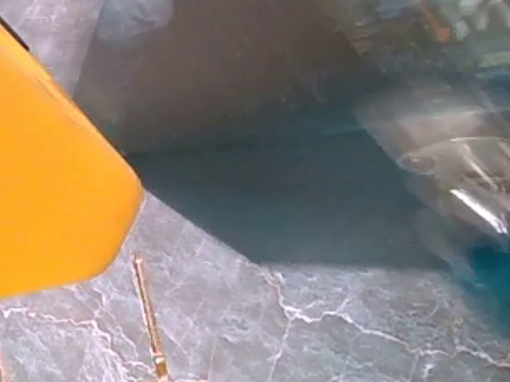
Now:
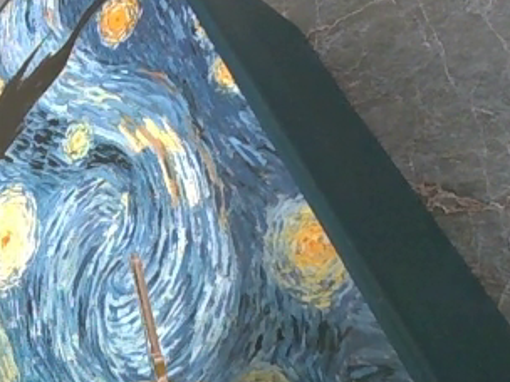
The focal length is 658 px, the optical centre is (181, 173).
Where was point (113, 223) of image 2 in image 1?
out of view
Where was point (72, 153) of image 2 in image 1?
out of view
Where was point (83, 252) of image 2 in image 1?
out of view
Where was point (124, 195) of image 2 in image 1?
out of view
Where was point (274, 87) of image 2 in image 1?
moved
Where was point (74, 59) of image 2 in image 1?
out of view
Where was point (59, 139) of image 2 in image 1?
out of view
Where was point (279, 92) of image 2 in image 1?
moved
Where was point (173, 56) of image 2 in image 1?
out of view
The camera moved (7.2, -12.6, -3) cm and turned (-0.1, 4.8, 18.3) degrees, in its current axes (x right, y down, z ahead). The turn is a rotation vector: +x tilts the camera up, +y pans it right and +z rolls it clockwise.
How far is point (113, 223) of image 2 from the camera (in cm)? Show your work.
Match in image 1: out of view, so can't triangulate
Depth ≈ 12.2 cm
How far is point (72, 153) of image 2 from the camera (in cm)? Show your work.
Match in image 1: out of view, so can't triangulate
Depth ≈ 13.4 cm
